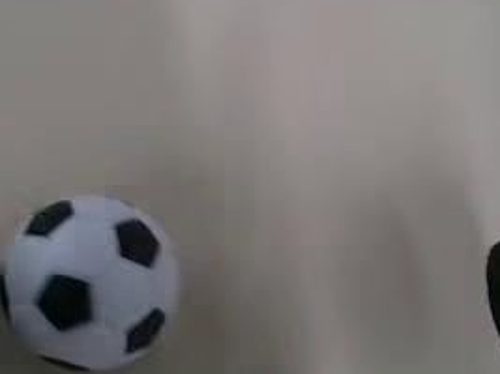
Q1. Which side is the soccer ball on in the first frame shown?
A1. left

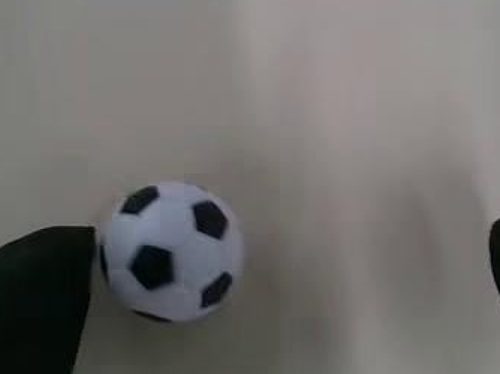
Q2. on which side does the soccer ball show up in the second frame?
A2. left

